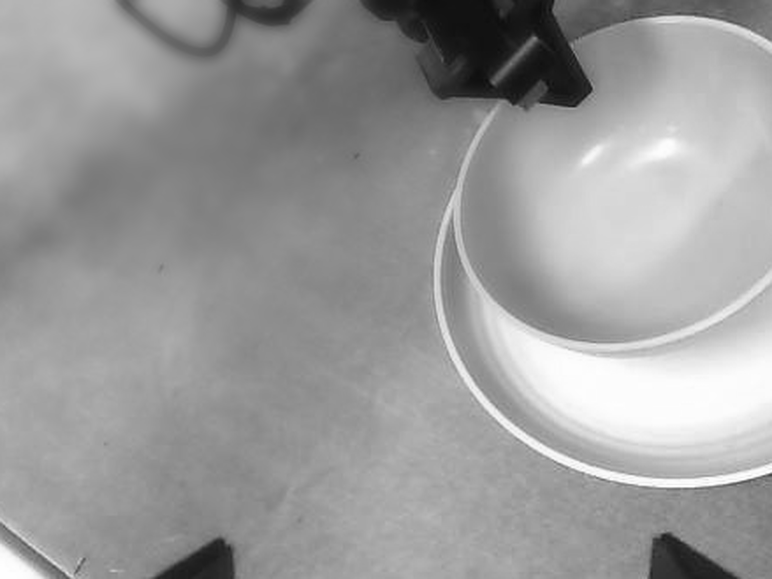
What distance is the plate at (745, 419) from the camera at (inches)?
12.4 inches

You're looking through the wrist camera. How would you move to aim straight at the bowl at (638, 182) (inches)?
3.4 inches to the right / 0.9 inches up

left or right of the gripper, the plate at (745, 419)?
right

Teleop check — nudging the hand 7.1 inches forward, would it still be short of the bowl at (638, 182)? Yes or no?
yes

